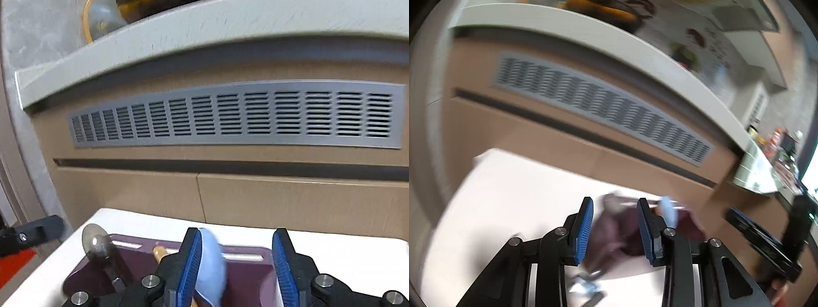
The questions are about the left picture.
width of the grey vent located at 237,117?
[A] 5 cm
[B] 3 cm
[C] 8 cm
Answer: C
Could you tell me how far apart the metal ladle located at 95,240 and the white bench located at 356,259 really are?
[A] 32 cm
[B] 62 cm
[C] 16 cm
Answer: A
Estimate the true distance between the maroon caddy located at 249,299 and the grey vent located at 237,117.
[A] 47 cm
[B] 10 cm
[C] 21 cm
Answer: C
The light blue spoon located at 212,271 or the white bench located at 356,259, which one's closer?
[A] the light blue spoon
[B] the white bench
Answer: A
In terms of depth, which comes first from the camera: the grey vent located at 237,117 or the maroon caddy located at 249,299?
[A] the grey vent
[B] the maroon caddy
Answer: B
